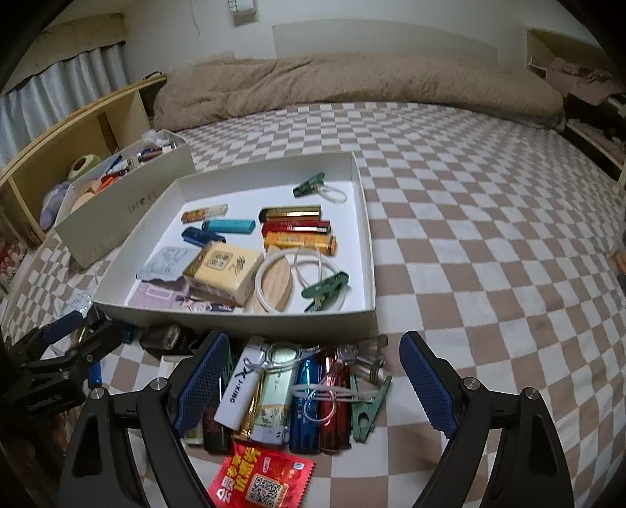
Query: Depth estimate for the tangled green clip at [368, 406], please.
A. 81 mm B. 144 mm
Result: B
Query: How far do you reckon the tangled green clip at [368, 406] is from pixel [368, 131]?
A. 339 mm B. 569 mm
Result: B
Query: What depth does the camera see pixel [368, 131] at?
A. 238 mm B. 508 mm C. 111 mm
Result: B
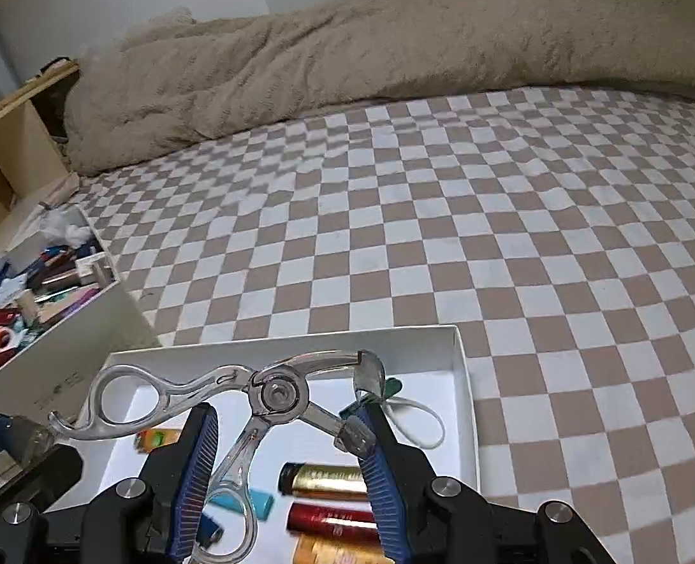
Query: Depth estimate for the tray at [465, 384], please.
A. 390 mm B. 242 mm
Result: B
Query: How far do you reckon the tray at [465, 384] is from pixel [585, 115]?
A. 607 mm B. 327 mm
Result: A
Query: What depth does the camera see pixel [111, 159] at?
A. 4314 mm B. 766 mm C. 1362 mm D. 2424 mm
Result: B
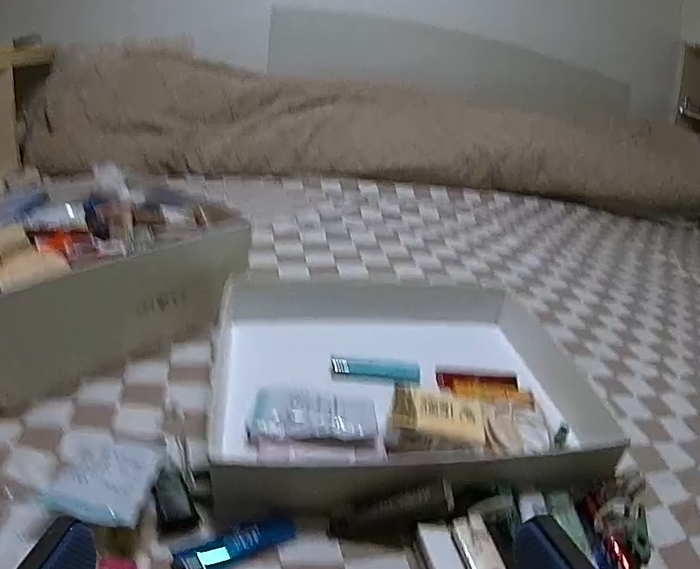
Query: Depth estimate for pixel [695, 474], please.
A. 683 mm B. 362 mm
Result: B
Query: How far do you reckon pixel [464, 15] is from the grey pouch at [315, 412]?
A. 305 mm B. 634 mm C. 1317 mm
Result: C
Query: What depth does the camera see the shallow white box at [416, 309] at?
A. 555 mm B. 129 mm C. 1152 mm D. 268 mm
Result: A
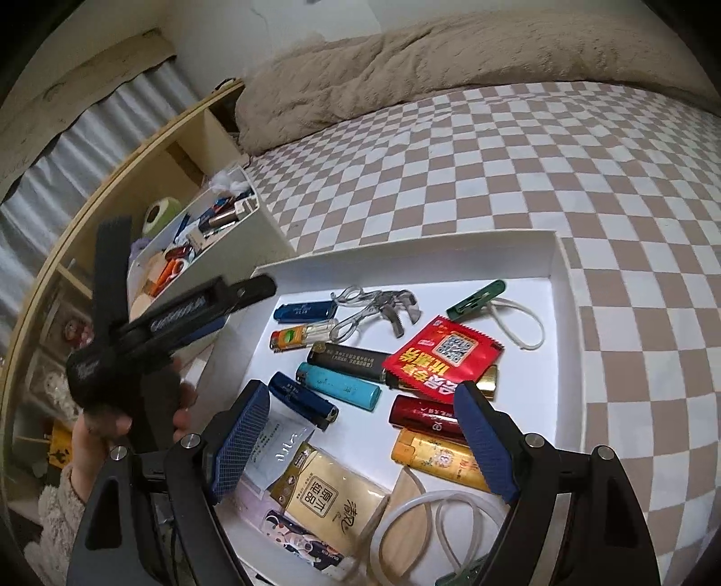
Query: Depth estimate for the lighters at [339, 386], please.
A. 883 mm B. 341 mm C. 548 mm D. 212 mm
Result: D
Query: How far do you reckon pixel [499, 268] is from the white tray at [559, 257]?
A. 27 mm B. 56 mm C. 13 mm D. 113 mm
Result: B
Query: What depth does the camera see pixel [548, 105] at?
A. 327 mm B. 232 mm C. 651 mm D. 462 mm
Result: A
